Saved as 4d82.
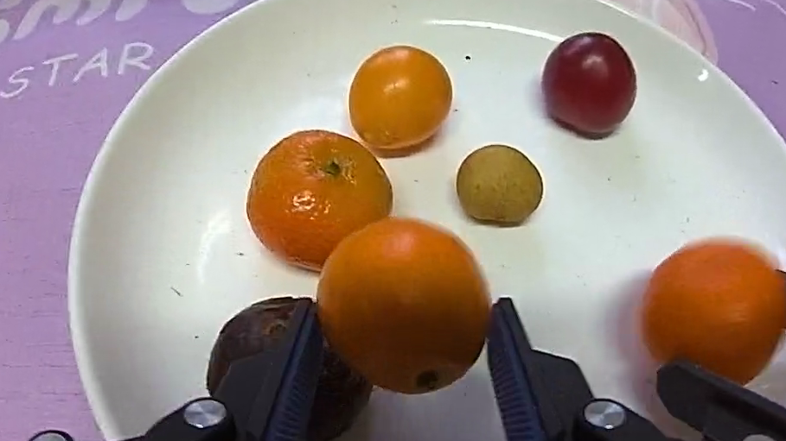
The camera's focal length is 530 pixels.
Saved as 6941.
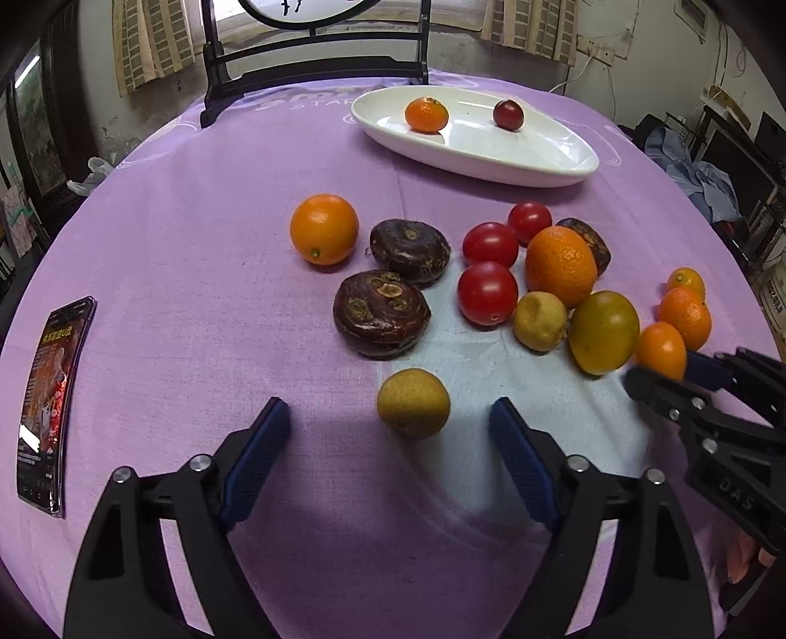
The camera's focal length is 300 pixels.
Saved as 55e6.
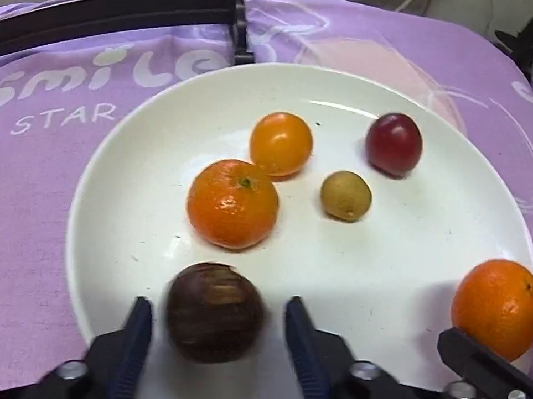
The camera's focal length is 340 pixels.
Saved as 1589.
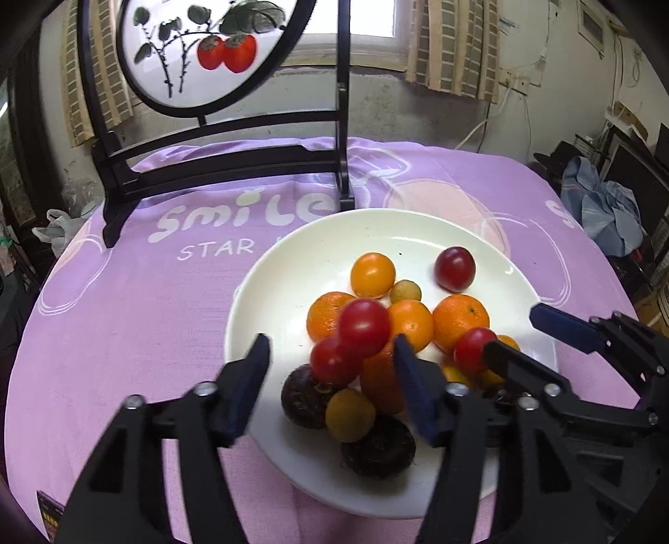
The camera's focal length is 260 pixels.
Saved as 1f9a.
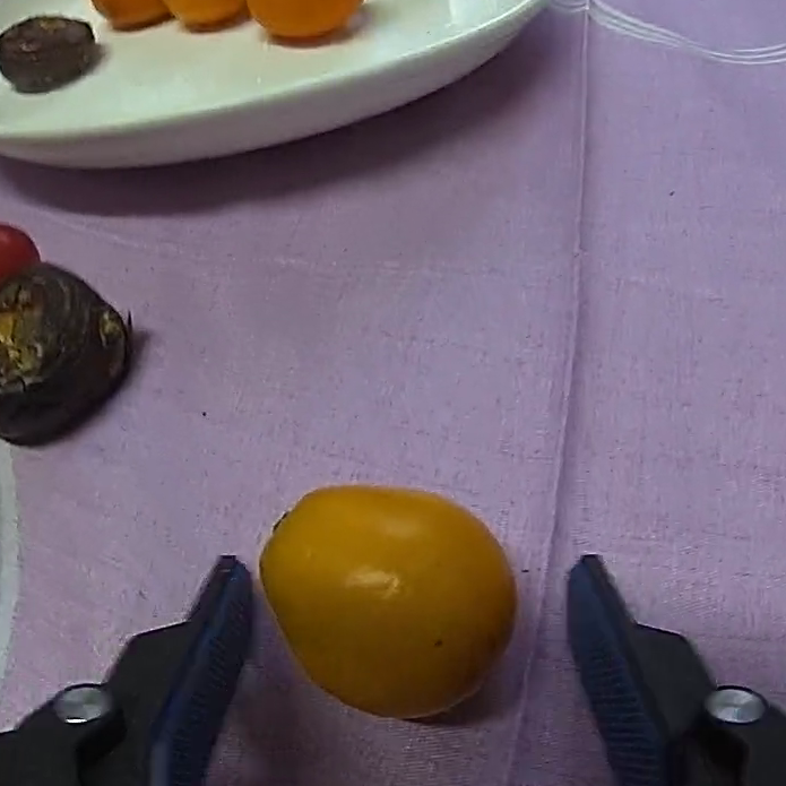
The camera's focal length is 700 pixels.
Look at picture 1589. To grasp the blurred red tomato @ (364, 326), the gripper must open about 25 mm.
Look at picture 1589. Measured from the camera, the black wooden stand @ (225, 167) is 297 mm away.
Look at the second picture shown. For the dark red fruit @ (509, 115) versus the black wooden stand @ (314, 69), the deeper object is the black wooden stand.
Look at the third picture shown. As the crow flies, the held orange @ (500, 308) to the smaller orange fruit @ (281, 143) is 132 mm.
